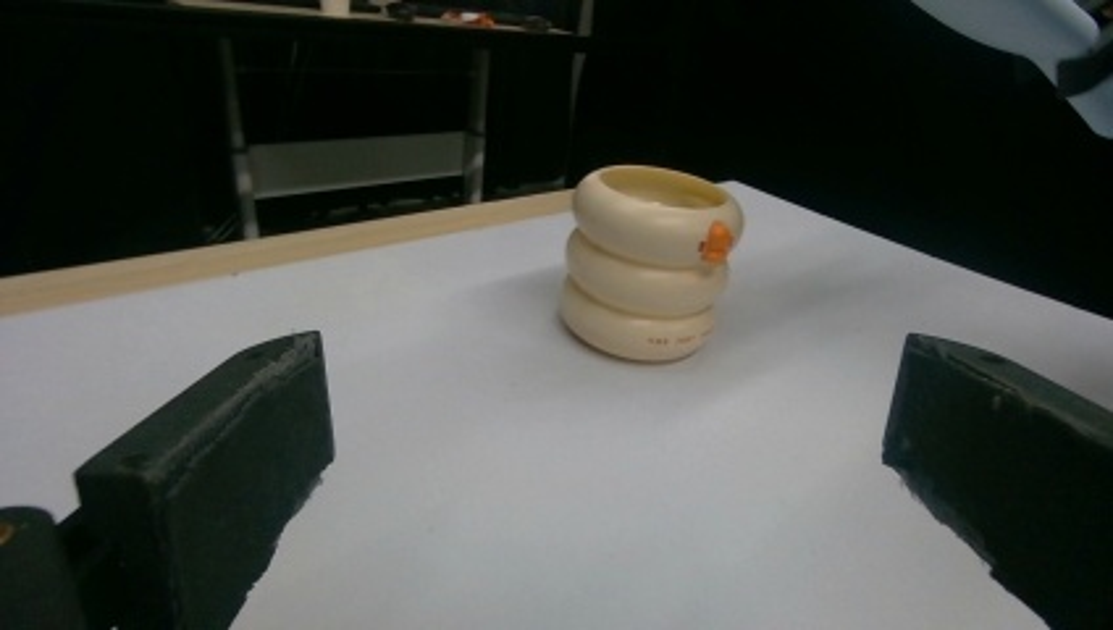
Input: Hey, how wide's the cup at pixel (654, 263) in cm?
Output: ~9.7 centimeters
